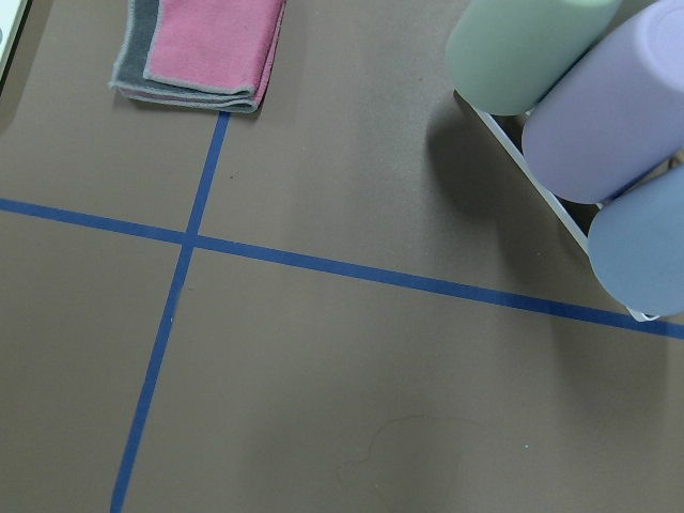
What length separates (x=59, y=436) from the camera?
378 millimetres

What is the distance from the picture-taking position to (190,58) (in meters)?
0.414

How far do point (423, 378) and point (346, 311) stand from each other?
0.074 meters

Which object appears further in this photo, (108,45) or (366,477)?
(108,45)

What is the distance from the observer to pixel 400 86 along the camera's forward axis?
402 mm

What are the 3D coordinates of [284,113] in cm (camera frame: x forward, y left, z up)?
(40.9, 4.8, 11.7)

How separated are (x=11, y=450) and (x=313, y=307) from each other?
260 mm

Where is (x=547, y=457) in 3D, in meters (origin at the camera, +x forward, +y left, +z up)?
(0.338, -0.141, -0.140)

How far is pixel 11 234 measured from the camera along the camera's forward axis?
0.416 meters

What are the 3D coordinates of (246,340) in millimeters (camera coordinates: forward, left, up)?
(376, 73, -65)

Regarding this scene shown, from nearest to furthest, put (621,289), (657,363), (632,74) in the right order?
(632,74), (621,289), (657,363)

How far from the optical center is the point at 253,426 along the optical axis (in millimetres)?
364

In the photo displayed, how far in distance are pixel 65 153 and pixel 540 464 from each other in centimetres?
44.9

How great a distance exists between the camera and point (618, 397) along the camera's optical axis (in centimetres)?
34.0

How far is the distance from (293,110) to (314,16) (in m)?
0.088

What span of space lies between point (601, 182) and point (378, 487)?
248 millimetres

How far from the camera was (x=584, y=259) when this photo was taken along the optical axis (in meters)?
0.360

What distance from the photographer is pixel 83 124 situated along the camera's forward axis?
0.428 m

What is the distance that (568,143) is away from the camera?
0.910 feet

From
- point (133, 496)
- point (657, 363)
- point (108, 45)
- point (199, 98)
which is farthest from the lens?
point (108, 45)

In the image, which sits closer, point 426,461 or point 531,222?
point 426,461

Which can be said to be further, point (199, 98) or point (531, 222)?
point (199, 98)

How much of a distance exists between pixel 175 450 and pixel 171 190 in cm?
20.3
